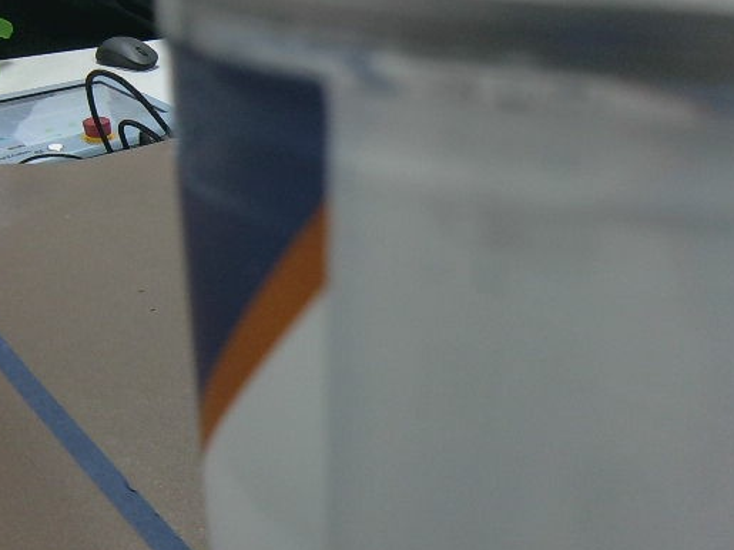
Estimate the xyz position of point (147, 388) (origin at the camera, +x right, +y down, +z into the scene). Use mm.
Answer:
(-105, 54, 320)

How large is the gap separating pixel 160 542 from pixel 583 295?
186 millimetres

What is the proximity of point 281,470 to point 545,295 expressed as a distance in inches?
2.96

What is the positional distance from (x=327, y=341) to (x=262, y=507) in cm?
4.7

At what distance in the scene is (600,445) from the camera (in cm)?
15.8

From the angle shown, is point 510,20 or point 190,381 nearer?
point 510,20

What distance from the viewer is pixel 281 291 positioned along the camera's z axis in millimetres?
161

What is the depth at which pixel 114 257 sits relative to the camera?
415 millimetres

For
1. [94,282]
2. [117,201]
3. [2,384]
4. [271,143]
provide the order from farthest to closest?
[117,201] > [94,282] > [2,384] > [271,143]

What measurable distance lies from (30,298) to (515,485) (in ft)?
1.039

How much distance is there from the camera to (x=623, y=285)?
0.532 feet

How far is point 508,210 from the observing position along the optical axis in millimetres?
154

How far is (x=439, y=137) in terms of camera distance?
0.157 metres

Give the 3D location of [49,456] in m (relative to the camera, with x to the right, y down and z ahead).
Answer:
(-0.133, 0.076, 0.282)

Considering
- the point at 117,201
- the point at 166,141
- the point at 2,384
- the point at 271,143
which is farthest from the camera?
the point at 166,141

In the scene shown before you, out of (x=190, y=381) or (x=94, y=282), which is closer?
(x=190, y=381)

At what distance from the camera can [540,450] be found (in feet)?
0.498

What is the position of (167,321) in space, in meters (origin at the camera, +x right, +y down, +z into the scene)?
(-0.109, 0.025, 0.364)

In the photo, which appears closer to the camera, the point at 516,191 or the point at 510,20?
the point at 516,191

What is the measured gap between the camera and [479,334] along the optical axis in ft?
0.490

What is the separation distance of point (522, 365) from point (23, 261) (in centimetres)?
35.3

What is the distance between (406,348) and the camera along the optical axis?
148 millimetres

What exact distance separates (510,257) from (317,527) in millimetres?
77
